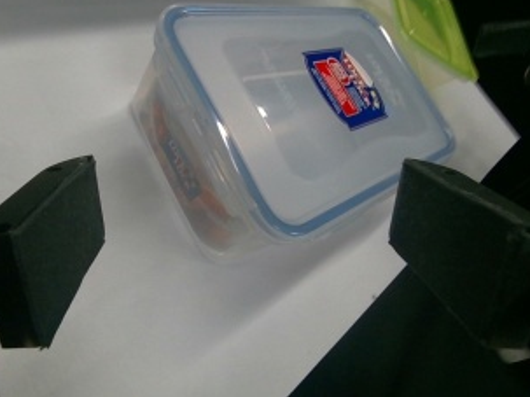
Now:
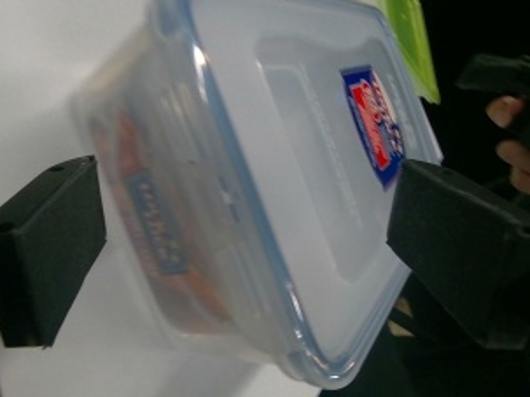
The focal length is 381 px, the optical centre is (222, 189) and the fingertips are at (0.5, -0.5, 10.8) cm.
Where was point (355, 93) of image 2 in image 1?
[319, 66]
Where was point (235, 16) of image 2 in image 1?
[207, 30]
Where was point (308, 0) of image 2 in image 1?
[277, 12]
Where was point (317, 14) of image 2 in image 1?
[284, 23]
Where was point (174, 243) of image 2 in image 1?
[191, 175]
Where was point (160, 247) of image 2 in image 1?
[184, 181]
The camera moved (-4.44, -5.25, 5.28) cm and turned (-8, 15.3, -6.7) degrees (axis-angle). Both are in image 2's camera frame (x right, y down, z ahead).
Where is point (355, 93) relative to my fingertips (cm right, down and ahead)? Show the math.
Match in image 1: (319, 66)
Lens distortion: small
Corrected for the turn = (319, 66) rotated by (8, -15.3, 6.7) degrees = (235, 17)
Parallax in x = 235 - 355 = -120 px
Pixels from centre = 235 - 222 = 13 px
Depth = (focal length · move right - pixels from centre · move ahead) / parallax = (381 · (-4.44) - 13 · 5.28) / (-120) = (-1691.64 - 68.64) / (-120) = -1760.28 / (-120) = 14.7 cm
Right of the camera = (x - centre x) · depth / focal length = (355 - 222) · 14.7 / 381 = 5.1 cm
Down from the camera = (y - centre y) · depth / focal length = (93 - 189) · 14.7 / 381 = -3.7 cm
From the fingertips = (right, down, depth) - fingertips = (5.1, -3.7, 14.7) - (0.5, -0.5, 10.8) = (4.6, -3.2, 3.9) cm
Would closing now pinch that exact spot? no
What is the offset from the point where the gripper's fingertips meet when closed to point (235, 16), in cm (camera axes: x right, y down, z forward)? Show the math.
Match in image 1: (207, 30)
Lens distortion: small
Corrected for the turn = (207, 30) rotated by (8, -15.3, 6.7) degrees = (121, -53)
Parallax in x = 121 - 235 = -114 px
Pixels from centre = 121 - 222 = -101 px
Depth = (focal length · move right - pixels from centre · move ahead) / parallax = (381 · (-4.44) - (-101) · 5.28) / (-114) = (-1691.64 - (-533.28)) / (-114) = -1158.36 / (-114) = 10.2 cm
Right of the camera = (x - centre x) · depth / focal length = (235 - 222) · 10.2 / 381 = 0.3 cm
Down from the camera = (y - centre y) · depth / focal length = (16 - 189) · 10.2 / 381 = -4.6 cm
From the fingertips = (right, down, depth) - fingertips = (0.3, -4.6, 10.2) - (0.5, -0.5, 10.8) = (-0.2, -4.1, -0.6) cm
Would closing now pinch that exact spot? no
